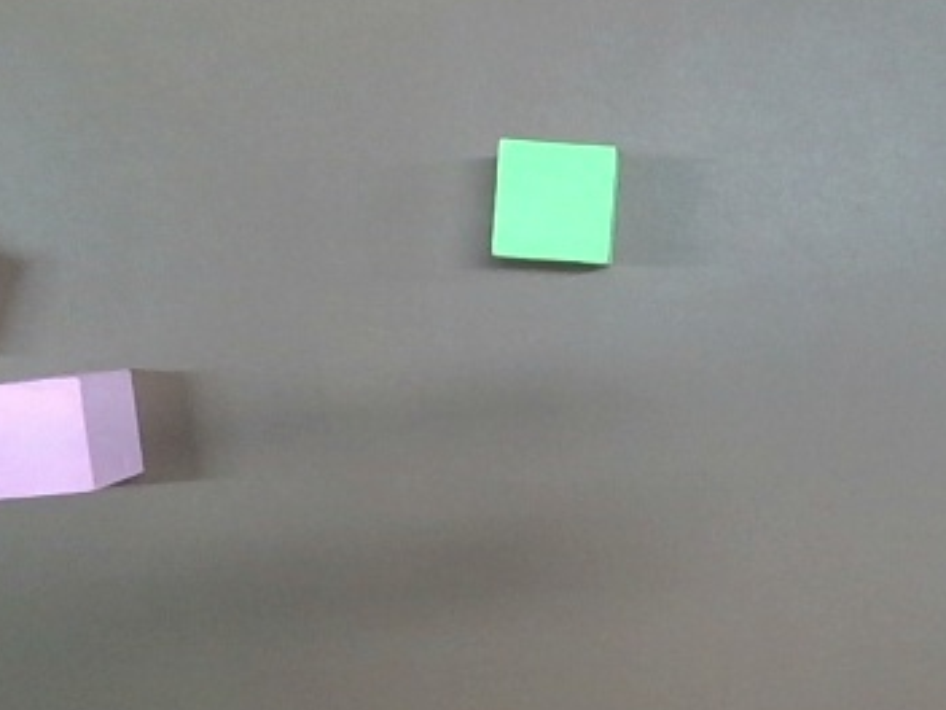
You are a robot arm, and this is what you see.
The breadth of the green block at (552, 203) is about 6.4 centimetres.
